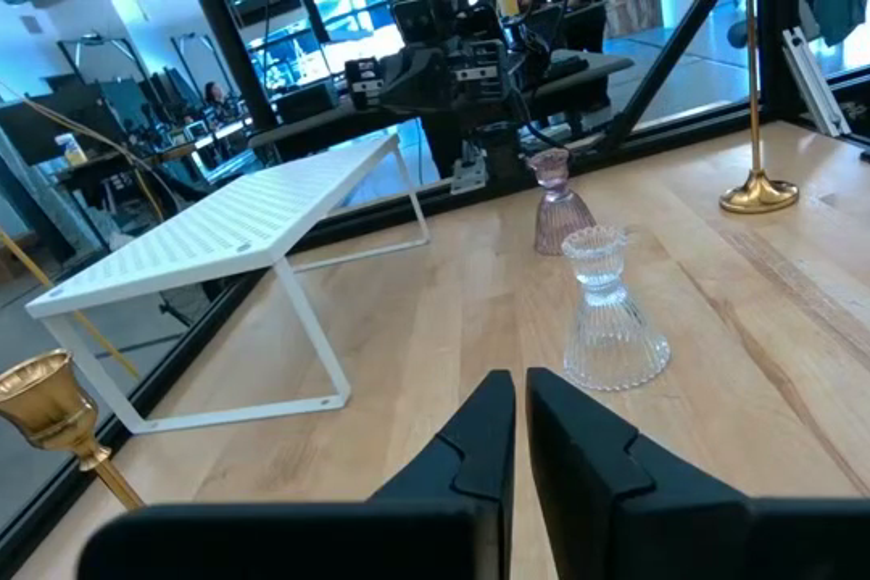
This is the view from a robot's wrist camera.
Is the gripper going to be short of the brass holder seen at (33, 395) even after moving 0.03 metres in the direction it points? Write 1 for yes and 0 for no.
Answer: 1
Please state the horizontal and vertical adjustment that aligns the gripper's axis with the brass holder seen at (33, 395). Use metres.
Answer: left by 0.164, then down by 0.041
